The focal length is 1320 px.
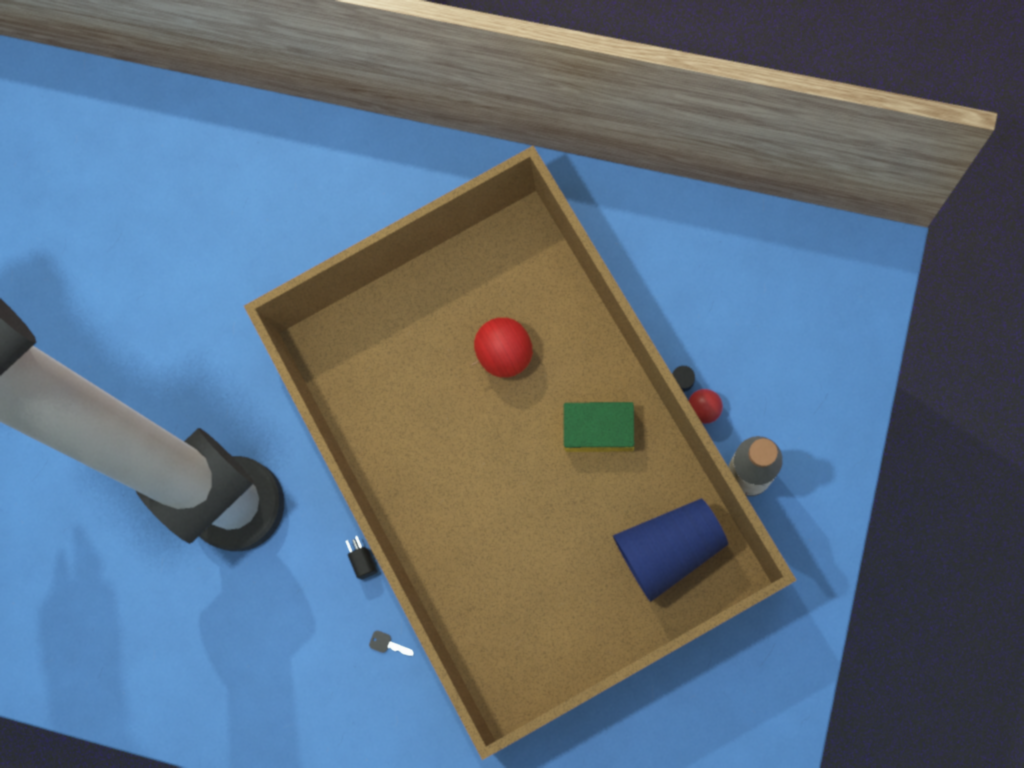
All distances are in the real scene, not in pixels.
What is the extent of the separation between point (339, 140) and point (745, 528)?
73.3 cm

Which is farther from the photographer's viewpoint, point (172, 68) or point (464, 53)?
point (172, 68)

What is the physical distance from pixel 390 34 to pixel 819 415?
0.696m

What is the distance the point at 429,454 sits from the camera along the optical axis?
1647 millimetres

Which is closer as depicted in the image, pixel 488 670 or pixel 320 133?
pixel 488 670

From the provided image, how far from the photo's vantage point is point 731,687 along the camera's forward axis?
1561mm

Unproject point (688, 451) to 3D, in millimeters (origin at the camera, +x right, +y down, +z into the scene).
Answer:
(217, 83, 1622)

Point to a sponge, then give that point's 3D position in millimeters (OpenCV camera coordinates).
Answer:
(599,426), at (106, 52, 1599)

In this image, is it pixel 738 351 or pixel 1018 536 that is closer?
pixel 738 351

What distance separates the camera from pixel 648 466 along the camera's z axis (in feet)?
5.322

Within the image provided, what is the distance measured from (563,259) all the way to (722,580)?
449 millimetres

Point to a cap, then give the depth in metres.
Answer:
[684, 377], 1.622 metres

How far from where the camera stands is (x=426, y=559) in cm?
161.9

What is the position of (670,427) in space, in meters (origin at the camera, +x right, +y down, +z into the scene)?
(0.196, 0.054, 1.630)

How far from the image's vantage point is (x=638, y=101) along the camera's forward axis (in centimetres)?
158.8

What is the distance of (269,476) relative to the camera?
162.6 centimetres

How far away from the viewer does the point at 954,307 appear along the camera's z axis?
2.458 metres

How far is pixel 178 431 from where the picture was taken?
1.683 metres

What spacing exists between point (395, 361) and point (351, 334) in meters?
0.068
